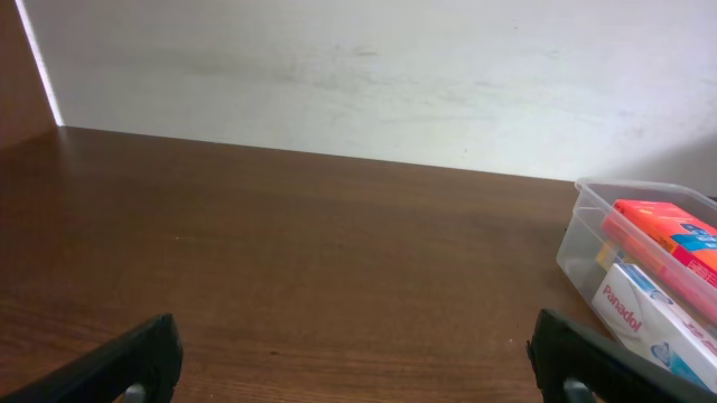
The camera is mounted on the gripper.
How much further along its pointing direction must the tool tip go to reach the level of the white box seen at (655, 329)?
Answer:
Close to 145mm.
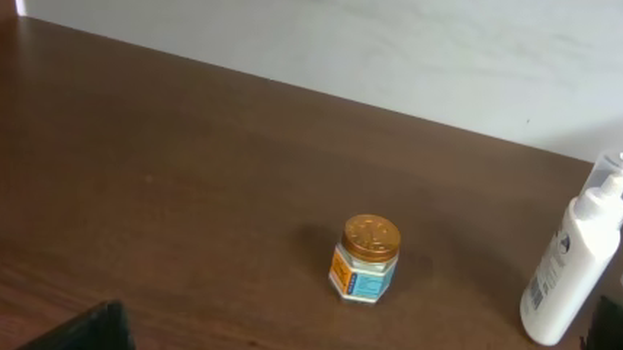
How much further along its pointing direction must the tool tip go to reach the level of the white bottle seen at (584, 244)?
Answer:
Close to 159mm.
